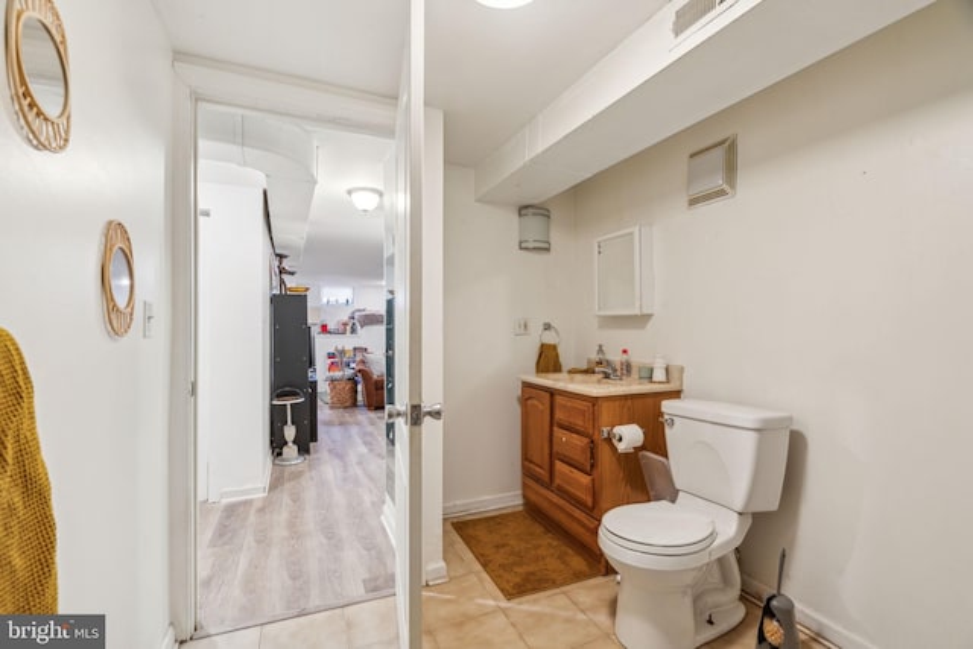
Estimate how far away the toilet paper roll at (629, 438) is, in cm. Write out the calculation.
Edges: (609, 437), (644, 437)
Real size ≈ 16.7 cm
Size in the image = 644 - 609 = 35 px
Focal length ≈ 430 px
Depth = focal length · real size / size in the image = 430 · 16.7 / 35 = 205.2 cm
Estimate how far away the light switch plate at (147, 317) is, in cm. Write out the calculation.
Edges: (148, 300), (148, 338)
Real size ≈ 12.3 cm
Size in the image = 338 - 300 = 38 px
Depth = focal length · real size / size in the image = 430 · 12.3 / 38 = 139.2 cm
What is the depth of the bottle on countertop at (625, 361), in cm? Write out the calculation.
Edges: (623, 348), (626, 378)
Real size ≈ 18.3 cm
Size in the image = √((626 - 623)² + (378 - 348)²) = 30 px
Depth = focal length · real size / size in the image = 430 · 18.3 / 30 = 262.3 cm
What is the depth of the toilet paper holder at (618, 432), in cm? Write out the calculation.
Edges: (600, 434), (641, 432)
Real size ≈ 19.8 cm
Size in the image = √((641 - 600)² + (434 - 432)²) = 41 px
Depth = focal length · real size / size in the image = 430 · 19.8 / 41 = 207.7 cm
